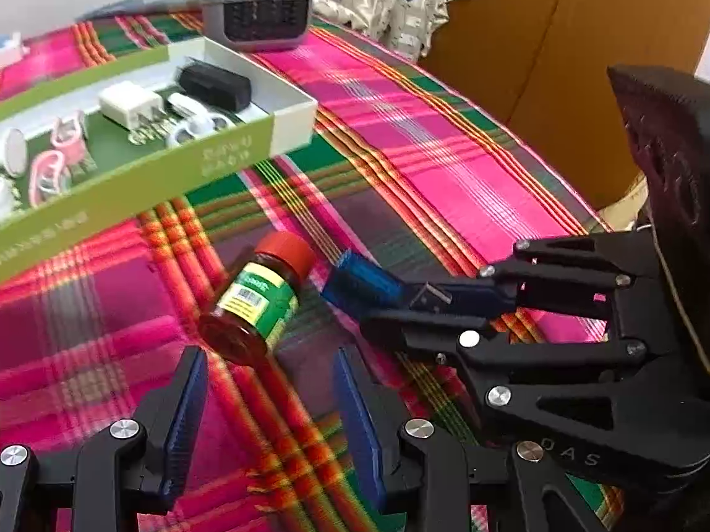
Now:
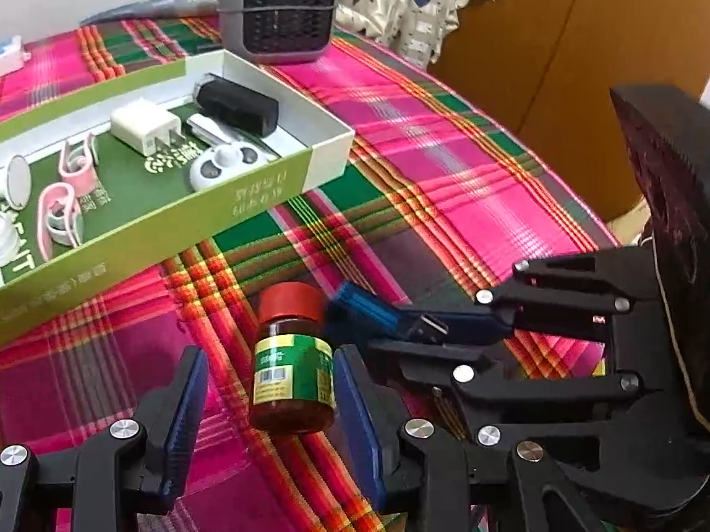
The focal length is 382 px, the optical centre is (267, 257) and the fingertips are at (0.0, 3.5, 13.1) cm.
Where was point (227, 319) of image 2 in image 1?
[193, 261]
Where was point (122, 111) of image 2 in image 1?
[108, 91]
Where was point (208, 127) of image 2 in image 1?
[187, 105]
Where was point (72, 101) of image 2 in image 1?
[64, 84]
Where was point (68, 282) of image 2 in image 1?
[53, 228]
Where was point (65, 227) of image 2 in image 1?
[55, 186]
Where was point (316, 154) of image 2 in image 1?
[279, 120]
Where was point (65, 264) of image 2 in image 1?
[51, 211]
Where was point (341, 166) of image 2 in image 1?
[307, 135]
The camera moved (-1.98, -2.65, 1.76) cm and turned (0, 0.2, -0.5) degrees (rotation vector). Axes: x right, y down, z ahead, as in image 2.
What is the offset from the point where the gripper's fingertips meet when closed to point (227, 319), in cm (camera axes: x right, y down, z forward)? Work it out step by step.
Same point in image 1: (193, 261)
Lens distortion: small
With the camera's turn undone = (193, 261) rotated by (0, -0.2, 0.5) degrees = (192, 260)
Shift in y = 260 - 319 = -59 px
Pixels from centre = 260 - 257 = 3 px
Depth = (focal length × move down - pixels from centre × move ahead) / shift = (382 × (-2.65) - 3 × 1.76) / (-59) = (-1012.3 - 5.28) / (-59) = -1017.58 / (-59) = 17.2 cm
Right of the camera = (x - centre x) × depth / focal length = (227 - 267) × 17.2 / 382 = -1.8 cm
Down from the camera = (y - centre y) × depth / focal length = (319 - 257) × 17.2 / 382 = 2.8 cm
From the fingertips = (right, down, depth) - fingertips = (-1.8, 2.8, 17.2) - (0.0, 3.5, 13.1) = (-1.8, -0.7, 4.1) cm
Between the fingers? no
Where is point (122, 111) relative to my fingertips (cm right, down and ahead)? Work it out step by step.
Same point in image 1: (108, 91)
Lens distortion: too large to triangulate
Depth ≈ 23.2 cm
Right of the camera ≈ -9.8 cm
Down from the camera ≈ -9.9 cm
From the fingertips = (right, down, depth) - fingertips = (-9.8, -9.9, 23.2) - (0.0, 3.5, 13.1) = (-9.8, -13.4, 10.1) cm
Between the fingers? no
